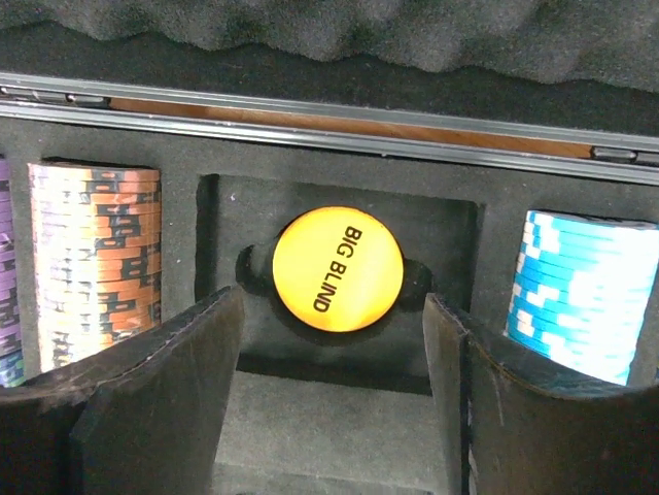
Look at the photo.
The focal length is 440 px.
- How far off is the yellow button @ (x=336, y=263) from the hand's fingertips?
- The fingertips are 0.014 m from the yellow button @ (x=336, y=263).
